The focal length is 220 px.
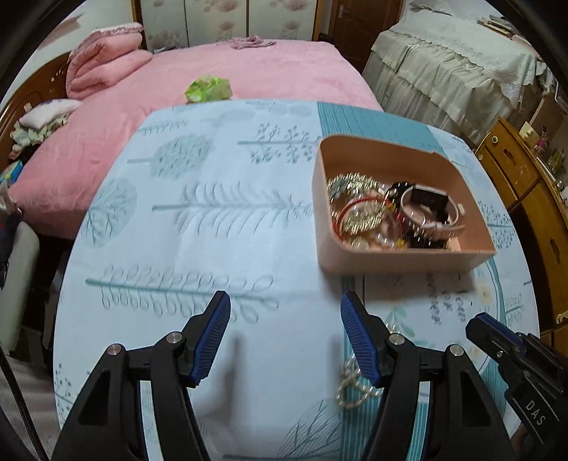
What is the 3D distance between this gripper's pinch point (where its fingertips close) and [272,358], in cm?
4.8

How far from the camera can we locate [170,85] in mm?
648

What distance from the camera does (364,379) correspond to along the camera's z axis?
0.128 meters

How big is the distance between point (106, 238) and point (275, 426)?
0.231 m

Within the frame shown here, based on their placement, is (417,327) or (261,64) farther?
(261,64)

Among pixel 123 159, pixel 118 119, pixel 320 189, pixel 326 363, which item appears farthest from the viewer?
pixel 118 119

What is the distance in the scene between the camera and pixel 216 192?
205 millimetres

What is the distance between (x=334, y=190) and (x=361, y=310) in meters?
0.132

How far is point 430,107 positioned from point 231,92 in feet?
3.372

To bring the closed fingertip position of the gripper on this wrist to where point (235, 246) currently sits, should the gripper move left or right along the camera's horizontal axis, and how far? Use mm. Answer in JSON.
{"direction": "left", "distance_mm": 39}

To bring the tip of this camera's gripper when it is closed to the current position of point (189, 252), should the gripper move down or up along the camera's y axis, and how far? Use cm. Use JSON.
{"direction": "up", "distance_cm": 2.5}

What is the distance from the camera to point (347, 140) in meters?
0.193

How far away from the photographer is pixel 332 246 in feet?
0.463

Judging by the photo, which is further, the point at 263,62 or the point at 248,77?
the point at 263,62

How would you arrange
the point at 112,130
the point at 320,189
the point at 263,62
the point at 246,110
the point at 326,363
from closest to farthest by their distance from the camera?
1. the point at 326,363
2. the point at 320,189
3. the point at 246,110
4. the point at 112,130
5. the point at 263,62

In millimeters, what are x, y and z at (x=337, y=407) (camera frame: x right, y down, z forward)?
(39, 119, 119)

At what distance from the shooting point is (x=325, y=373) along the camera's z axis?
133 mm

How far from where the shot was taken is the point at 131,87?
0.710m

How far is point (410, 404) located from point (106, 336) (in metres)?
0.210

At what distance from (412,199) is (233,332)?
0.705 feet

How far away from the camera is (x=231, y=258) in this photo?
172mm

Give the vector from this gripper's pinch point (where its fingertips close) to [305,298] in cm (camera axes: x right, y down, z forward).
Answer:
(1.7, 0.9, 2.9)

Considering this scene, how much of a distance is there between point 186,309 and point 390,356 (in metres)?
0.141

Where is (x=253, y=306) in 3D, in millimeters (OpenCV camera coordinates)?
(-21, 49, 155)

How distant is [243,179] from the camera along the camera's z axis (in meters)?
0.214

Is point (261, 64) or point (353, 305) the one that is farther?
point (261, 64)

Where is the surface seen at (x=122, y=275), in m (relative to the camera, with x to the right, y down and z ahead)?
(-0.145, 0.032, 0.157)
